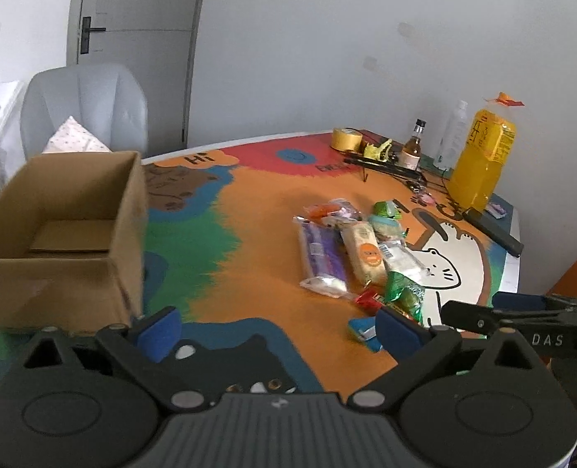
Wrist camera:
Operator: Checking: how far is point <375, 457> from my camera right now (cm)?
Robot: Approx. 4.2 centimeters
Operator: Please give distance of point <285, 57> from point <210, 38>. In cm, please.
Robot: Approx. 68.6 centimeters
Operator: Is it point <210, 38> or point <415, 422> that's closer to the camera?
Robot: Point <415, 422>
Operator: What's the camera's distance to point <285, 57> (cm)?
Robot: Approx. 129.9 centimeters
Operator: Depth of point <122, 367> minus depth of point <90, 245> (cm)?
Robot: Approx. -24.7 centimeters
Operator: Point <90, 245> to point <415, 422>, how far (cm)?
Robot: Approx. 37.2 centimeters
